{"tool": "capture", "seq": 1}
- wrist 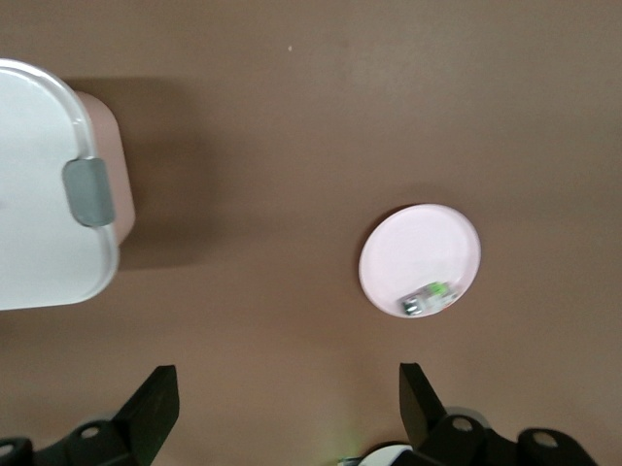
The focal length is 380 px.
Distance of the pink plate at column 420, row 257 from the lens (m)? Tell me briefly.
Somewhere near 0.579 meters.
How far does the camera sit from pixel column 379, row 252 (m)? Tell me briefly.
0.570 meters, roughly.
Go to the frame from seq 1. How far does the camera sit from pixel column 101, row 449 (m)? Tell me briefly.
Its depth is about 0.096 meters.
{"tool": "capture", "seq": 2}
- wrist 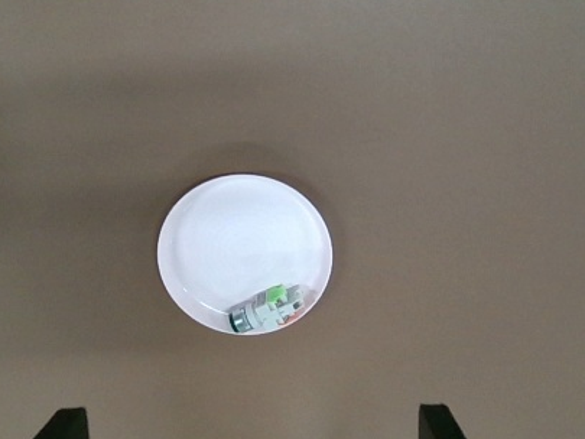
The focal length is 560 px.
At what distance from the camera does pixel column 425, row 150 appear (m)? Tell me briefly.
I'd estimate 0.572 meters.
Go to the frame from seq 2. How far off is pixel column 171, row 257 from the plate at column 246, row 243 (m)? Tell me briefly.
The distance is about 0.082 meters.
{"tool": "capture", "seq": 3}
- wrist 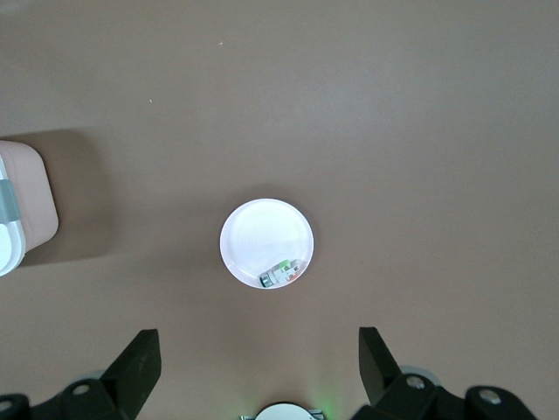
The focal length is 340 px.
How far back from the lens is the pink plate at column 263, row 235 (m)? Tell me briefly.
The depth is 0.676 meters.
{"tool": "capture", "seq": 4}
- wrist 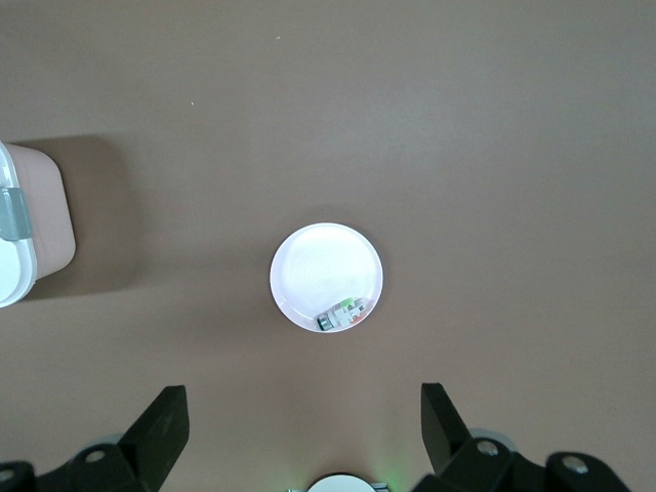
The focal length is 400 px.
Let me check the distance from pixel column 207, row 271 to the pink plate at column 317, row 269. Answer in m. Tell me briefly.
It's about 0.184 meters.
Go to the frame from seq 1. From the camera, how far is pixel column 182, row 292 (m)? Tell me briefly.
Close to 0.569 meters.
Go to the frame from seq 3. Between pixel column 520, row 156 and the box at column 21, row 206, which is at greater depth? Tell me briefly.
The more distant is pixel column 520, row 156.
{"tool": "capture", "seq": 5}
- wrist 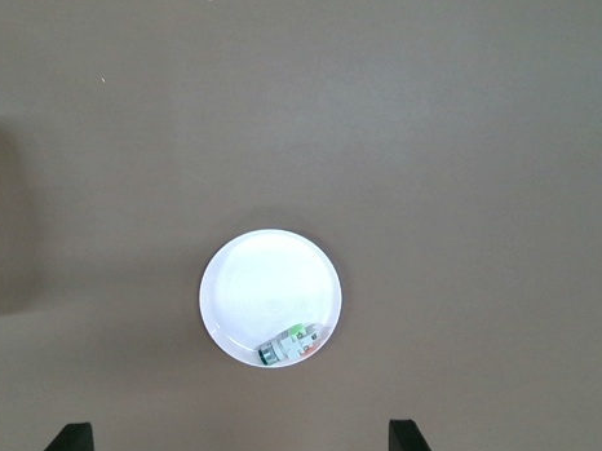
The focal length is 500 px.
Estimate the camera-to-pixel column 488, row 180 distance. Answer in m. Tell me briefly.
Its depth is about 0.661 meters.
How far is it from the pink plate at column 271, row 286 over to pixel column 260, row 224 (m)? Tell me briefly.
Approximately 0.083 meters.
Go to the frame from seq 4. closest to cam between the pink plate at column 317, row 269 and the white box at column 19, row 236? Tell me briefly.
The white box is nearer.
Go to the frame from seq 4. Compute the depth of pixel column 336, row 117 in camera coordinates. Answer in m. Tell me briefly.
Estimated at 0.623 meters.
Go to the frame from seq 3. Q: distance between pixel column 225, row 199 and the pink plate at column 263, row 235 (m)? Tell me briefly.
Around 0.103 meters, point to point.
